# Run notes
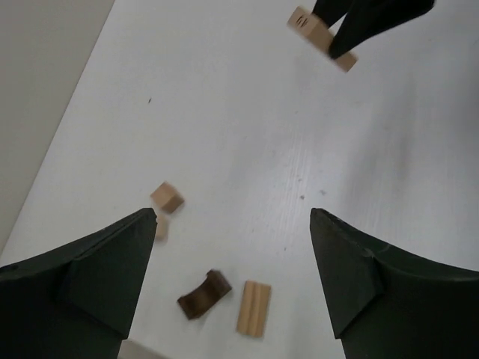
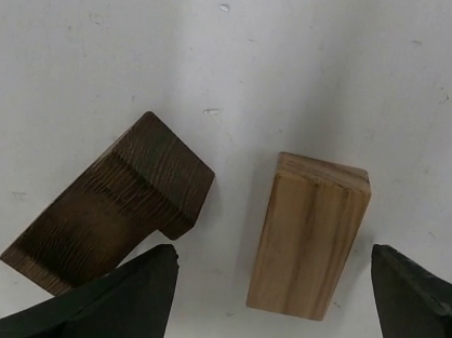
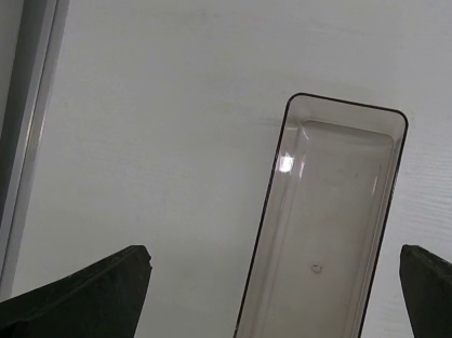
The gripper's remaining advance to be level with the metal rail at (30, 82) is 28.7 centimetres.
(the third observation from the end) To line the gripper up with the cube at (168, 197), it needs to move 9.6 centimetres left.
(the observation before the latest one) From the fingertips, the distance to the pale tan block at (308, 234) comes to 2.1 centimetres.
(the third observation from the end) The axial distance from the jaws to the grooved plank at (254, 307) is 2.2 centimetres.
